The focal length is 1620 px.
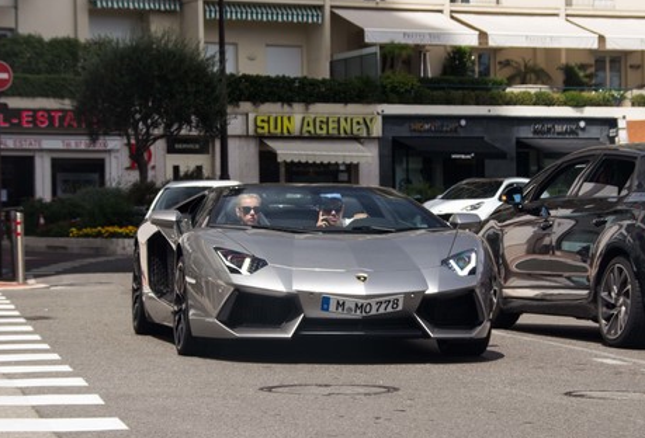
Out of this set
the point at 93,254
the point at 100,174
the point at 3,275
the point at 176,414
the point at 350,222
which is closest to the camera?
the point at 176,414

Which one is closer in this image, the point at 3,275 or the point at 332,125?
the point at 3,275

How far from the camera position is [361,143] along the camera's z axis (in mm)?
54344

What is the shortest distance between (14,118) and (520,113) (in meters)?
17.3

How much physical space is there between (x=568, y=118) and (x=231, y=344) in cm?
4539

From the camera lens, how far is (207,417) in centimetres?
820

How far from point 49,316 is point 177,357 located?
5216mm

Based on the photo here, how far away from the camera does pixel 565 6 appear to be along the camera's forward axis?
5786cm

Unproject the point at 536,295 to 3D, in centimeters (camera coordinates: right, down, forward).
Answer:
(182, 65, 1378)

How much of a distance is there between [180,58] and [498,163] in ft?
46.6

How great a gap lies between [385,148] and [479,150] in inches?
126

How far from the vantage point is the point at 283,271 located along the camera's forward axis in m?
10.6

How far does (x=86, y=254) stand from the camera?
37411mm

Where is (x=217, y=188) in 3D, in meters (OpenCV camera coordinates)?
(-0.81, -0.23, 12.44)

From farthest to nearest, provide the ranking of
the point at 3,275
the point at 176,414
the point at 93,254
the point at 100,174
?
the point at 100,174
the point at 93,254
the point at 3,275
the point at 176,414

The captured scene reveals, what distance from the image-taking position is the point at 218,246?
36.0ft

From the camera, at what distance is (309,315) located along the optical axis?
34.5 ft

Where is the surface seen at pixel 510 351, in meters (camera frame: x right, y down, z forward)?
(1.41, 0.99, 12.10)

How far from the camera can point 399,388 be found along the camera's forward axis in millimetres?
9478

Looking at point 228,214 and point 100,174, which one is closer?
point 228,214

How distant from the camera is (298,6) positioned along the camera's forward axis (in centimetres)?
5423

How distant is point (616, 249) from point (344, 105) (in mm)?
41674

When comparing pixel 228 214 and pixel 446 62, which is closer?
pixel 228 214
